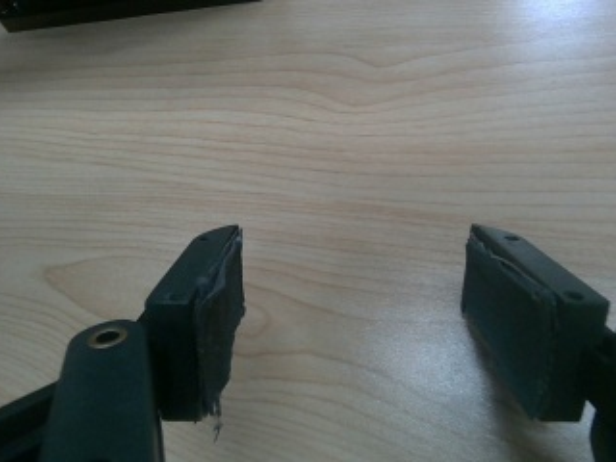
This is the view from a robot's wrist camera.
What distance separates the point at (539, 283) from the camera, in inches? 2.7in
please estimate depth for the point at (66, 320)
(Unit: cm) 15.0cm
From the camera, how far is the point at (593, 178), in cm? 12.2cm
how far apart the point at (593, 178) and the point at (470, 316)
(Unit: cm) 5.9cm
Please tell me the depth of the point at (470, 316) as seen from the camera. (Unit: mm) 107mm
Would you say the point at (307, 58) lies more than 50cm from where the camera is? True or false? false
